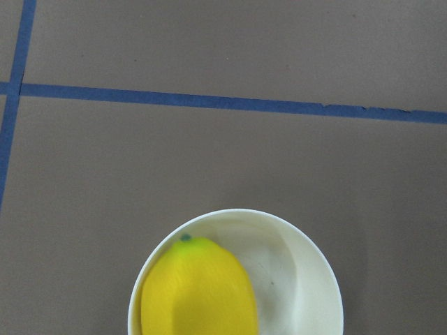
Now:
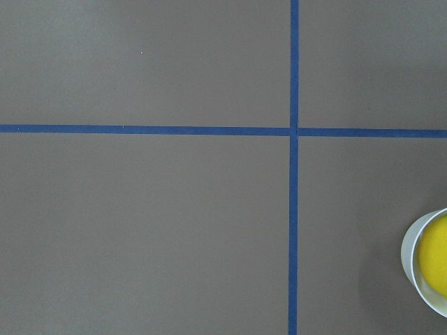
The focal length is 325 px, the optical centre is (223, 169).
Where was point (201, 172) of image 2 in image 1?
out of view
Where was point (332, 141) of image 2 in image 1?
[71, 106]
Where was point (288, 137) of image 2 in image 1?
[4, 97]
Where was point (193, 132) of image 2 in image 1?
out of view
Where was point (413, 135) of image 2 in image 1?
[197, 104]
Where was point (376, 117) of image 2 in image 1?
[143, 75]
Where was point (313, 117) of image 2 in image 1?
[48, 69]
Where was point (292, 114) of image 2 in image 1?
[16, 62]
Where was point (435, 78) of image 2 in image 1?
[237, 25]
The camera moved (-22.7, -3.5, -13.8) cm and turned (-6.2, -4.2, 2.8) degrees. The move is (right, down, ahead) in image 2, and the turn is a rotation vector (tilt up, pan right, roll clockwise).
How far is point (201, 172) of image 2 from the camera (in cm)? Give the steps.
In image 1: out of view, so can't triangulate
Depth by eye ≈ 38.8 cm
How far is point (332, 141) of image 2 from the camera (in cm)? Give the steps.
In image 1: (71, 106)
Lens distortion: small
With the camera's turn undone = (71, 106) rotated by (6.2, 4.2, -2.8) degrees = (92, 78)
Disparity in x = 92 - 332 = -240 px
Pixels from centre = 92 - 223 = -131 px
Depth = (focal length * move right - pixels from centre * move ahead) / disparity = (325 * (-22.7) - (-131) * (-13.8)) / (-240) = (-7377.5 - 1807.8) / (-240) = -9185.3 / (-240) = 38.3 cm
